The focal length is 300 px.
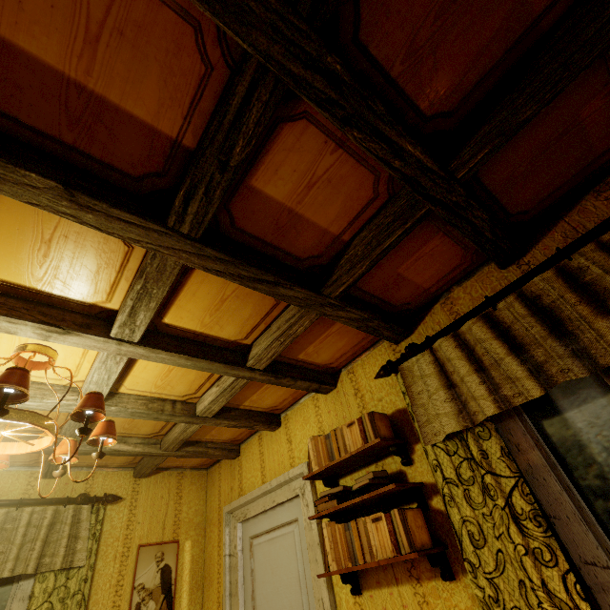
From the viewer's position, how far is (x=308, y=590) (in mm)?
2299

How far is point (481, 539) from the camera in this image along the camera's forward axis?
4.57 feet

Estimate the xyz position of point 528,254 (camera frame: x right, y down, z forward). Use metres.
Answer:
(1.29, -0.30, 1.76)

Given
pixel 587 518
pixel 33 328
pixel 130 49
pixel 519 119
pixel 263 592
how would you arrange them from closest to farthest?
pixel 130 49
pixel 519 119
pixel 587 518
pixel 33 328
pixel 263 592

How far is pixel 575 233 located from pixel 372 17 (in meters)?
1.48

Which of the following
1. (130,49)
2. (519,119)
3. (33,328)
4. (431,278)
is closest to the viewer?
(130,49)

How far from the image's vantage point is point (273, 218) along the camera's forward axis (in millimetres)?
1454

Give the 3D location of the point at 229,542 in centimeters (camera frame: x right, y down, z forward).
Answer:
(-78, 246, 315)

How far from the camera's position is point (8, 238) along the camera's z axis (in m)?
1.30

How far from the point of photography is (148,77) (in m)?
0.99

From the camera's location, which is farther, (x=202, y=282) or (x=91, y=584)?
(x=91, y=584)

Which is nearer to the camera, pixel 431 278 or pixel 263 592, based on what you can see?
pixel 431 278

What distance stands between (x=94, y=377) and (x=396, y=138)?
2.17m

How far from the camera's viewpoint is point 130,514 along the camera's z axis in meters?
3.29

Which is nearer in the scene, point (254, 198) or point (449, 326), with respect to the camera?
point (254, 198)

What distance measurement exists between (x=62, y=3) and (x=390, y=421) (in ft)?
8.04

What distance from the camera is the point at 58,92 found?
980 mm

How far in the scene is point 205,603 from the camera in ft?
10.4

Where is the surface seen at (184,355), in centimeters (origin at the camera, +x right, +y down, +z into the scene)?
(-76, 32, 193)

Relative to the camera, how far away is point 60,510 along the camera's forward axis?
2.87 metres

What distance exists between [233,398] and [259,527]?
1343mm

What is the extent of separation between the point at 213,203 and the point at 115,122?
1.33ft

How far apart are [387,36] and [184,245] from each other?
3.52 feet
